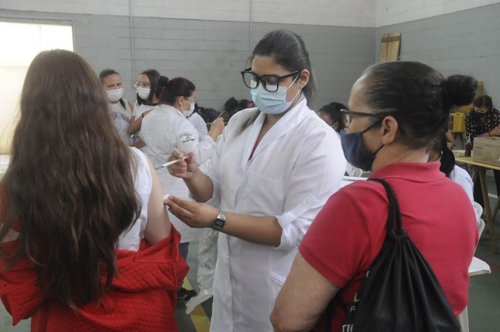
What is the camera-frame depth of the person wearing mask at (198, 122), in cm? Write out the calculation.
Edge pixels: (194, 106), (207, 134)
Real size across the line of sight ≈ 28.3 cm
Size in the image = √((207 - 194)² + (134 - 106)²) = 31 px
Focal length ≈ 410 px
Depth = focal length · real size / size in the image = 410 · 28.3 / 31 = 374.3 cm
